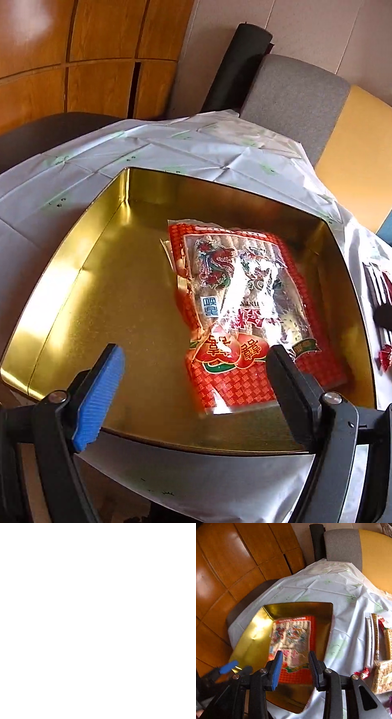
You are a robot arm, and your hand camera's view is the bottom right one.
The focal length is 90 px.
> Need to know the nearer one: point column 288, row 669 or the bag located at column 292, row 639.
Point column 288, row 669
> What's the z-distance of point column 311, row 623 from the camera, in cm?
26.5 cm
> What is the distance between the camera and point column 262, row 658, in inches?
10.3 in
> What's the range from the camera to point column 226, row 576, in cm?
59.4 cm
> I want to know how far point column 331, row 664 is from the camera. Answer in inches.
7.3 in
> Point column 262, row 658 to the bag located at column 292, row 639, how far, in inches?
4.6 in
